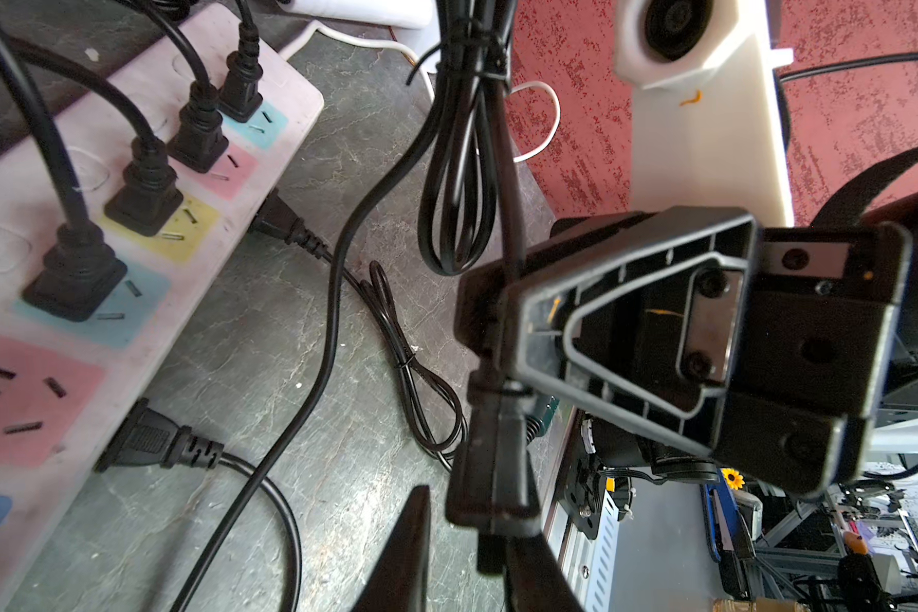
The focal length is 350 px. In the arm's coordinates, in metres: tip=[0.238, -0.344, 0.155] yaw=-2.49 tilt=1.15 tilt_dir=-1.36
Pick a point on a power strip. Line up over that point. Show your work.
Power strip: at (63, 374)
Where the gripper would land: (284, 502)
Gap right in the image ≈ -0.096 m
Gap up in the image ≈ 0.038 m
Image right, in the arm's axes = (cos(yaw), sin(yaw)) = (cos(-2.49), sin(-2.49)) = (-0.795, -0.606)
Image up, in the arm's axes = (-sin(yaw), cos(yaw)) = (0.606, -0.795)
Move = gap right × image right + gap up × image up = -0.096 × (-0.795, -0.606) + 0.038 × (0.606, -0.795) = (0.099, 0.028) m
New position = tip + move = (0.238, -0.344) + (0.099, 0.028) = (0.337, -0.316) m
Length of the move = √(0.099² + 0.028²) = 0.103 m
Lined up to begin with (within 0.02 m)? 0.103 ≥ 0.02, so no
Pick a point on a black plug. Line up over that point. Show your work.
Black plug: at (241, 100)
Where the gripper would land: (284, 502)
Gap right in the image ≈ -0.084 m
Gap up in the image ≈ 0.186 m
Image right, in the arm's axes = (cos(yaw), sin(yaw)) = (cos(-2.49), sin(-2.49)) = (-0.795, -0.606)
Image up, in the arm's axes = (-sin(yaw), cos(yaw)) = (0.606, -0.795)
Move = gap right × image right + gap up × image up = -0.084 × (-0.795, -0.606) + 0.186 × (0.606, -0.795) = (0.179, -0.097) m
New position = tip + move = (0.238, -0.344) + (0.179, -0.097) = (0.417, -0.441) m
Length of the move = √(0.179² + (-0.097)²) = 0.204 m
Lined up to begin with (within 0.02 m)? 0.204 ≥ 0.02, so no
